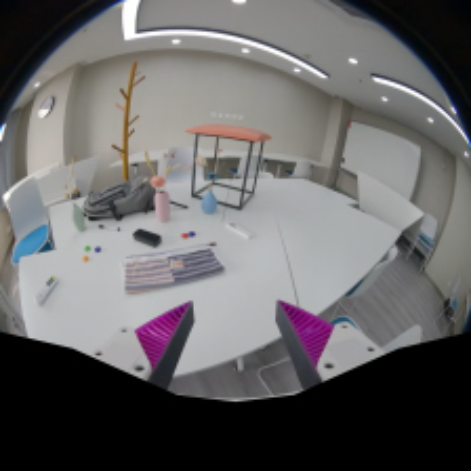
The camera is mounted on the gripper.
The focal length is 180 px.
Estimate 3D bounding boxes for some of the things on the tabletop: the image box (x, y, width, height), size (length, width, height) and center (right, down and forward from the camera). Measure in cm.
- striped cloth: [124, 246, 101, 48]; [35.3, 17.7, 1.9]; [-23.3, 11.0, 62.2] cm

